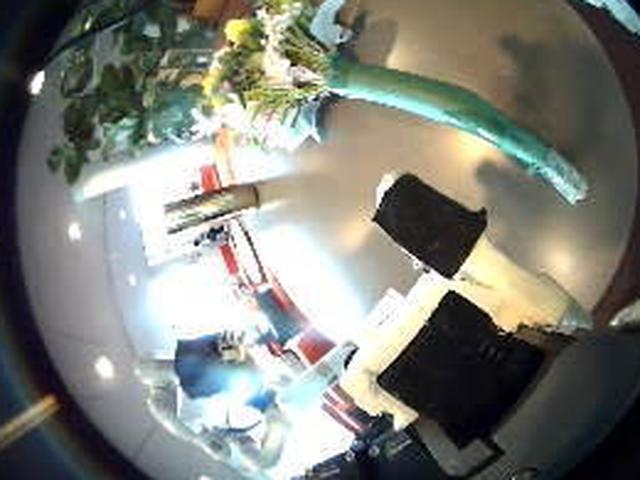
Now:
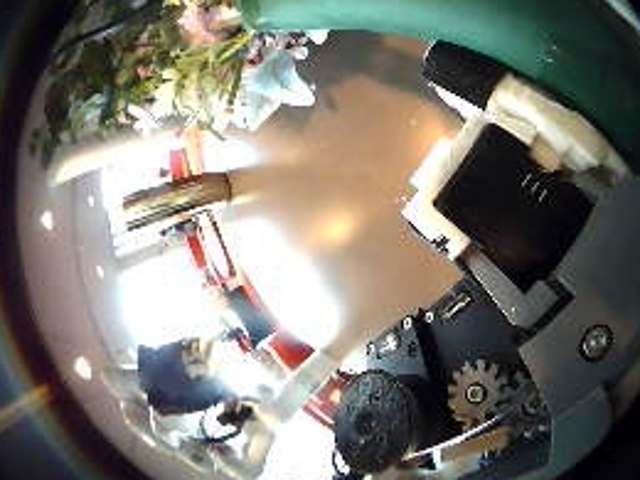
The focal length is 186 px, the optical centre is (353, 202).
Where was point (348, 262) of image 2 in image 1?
[360, 254]
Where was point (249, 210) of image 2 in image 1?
[278, 215]
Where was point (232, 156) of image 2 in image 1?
[259, 168]
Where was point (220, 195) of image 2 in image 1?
[248, 203]
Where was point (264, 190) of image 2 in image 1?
[291, 197]
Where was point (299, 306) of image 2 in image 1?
[322, 300]
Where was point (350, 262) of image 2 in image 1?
[362, 254]
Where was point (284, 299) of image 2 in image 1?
[309, 294]
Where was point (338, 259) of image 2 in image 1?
[352, 253]
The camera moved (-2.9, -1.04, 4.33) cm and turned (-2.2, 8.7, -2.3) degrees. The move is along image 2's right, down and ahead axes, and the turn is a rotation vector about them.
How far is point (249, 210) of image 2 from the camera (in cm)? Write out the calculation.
Match in image 1: (278, 215)
Lens distortion: too large to triangulate
Depth by eye ≈ 39.2 cm
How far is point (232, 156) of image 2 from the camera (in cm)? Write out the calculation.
Match in image 1: (259, 168)
Lens distortion: too large to triangulate
Depth by eye ≈ 38.4 cm
